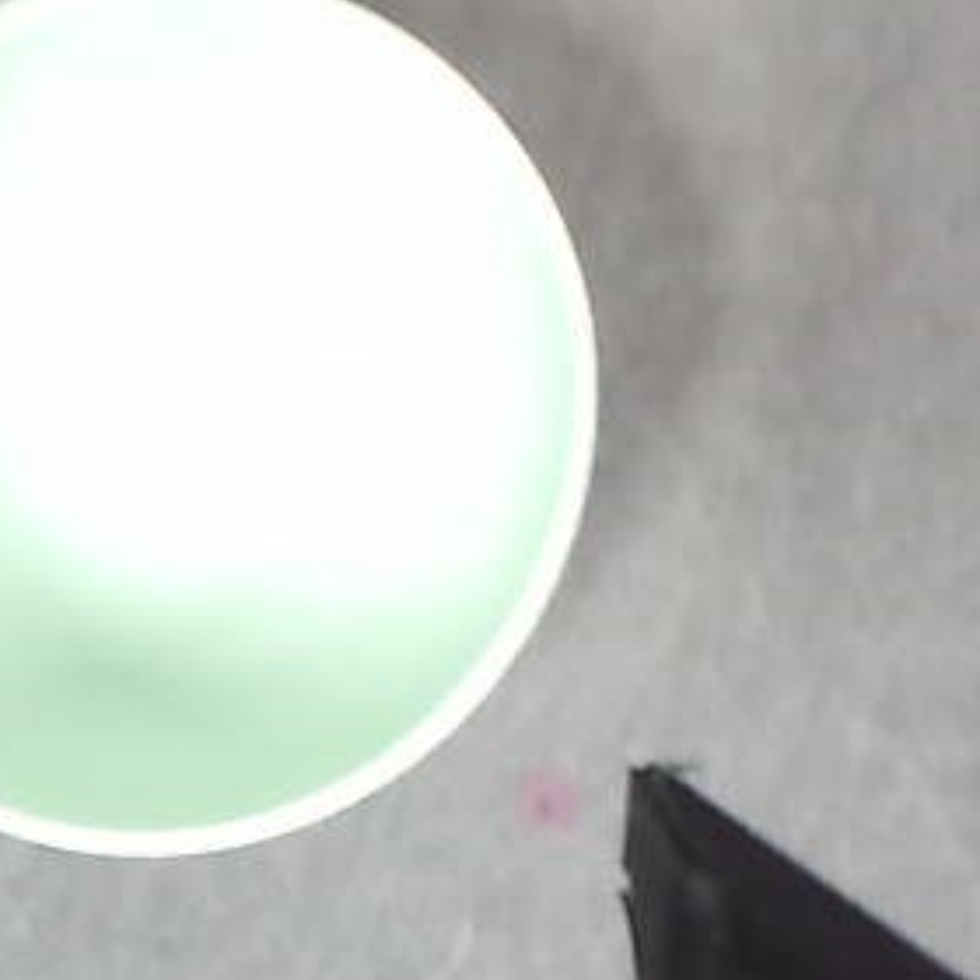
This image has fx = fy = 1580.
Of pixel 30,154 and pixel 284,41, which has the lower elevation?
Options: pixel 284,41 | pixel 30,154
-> pixel 30,154
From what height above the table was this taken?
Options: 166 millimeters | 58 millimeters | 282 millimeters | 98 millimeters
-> 282 millimeters
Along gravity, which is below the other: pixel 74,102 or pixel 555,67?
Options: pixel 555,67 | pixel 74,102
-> pixel 555,67
